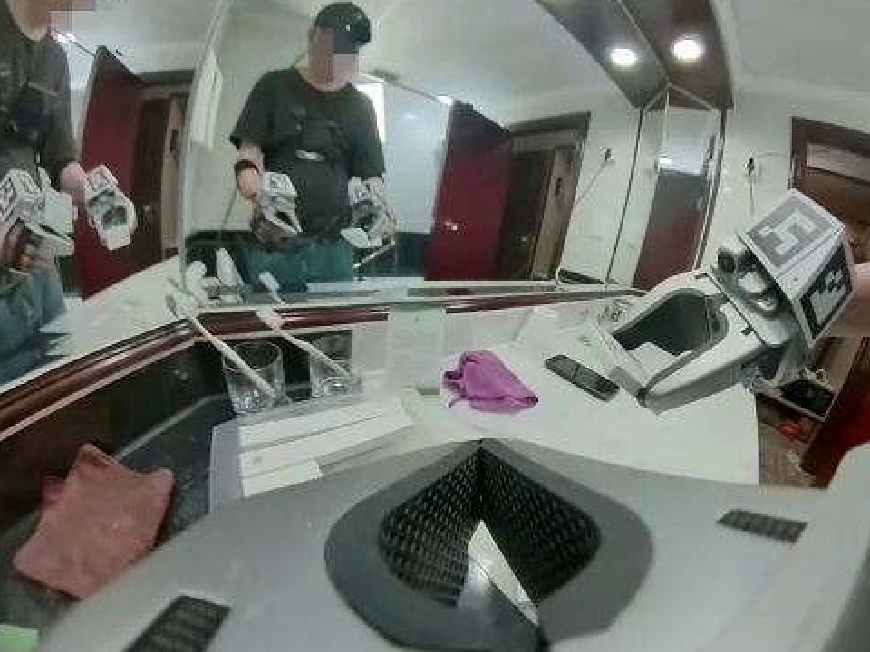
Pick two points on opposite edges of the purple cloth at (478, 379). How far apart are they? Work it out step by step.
Real size: about 13.5 cm
Opposite edges: (458, 360), (512, 412)
Size in the image = sqrt((512 - 458)^2 + (412 - 360)^2) = 75 px
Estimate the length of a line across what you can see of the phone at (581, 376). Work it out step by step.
Real size: about 16.9 cm
Opposite edges: (548, 358), (615, 395)
Size in the image = sqrt((615 - 548)^2 + (395 - 358)^2) = 77 px
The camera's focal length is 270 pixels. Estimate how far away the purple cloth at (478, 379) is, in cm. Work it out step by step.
Depth = focal length * real size / size in the image = 270 * 13.5 / 75 = 48.6 cm
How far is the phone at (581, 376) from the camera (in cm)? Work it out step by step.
Depth = focal length * real size / size in the image = 270 * 16.9 / 77 = 59.3 cm
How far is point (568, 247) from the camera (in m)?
1.75
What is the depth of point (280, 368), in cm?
30.5
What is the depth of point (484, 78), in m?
1.64
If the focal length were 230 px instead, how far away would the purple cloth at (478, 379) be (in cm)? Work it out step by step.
Depth = focal length * real size / size in the image = 230 * 13.5 / 75 = 41.4 cm
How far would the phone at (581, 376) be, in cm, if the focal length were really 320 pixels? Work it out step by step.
Depth = focal length * real size / size in the image = 320 * 16.9 / 77 = 70.2 cm
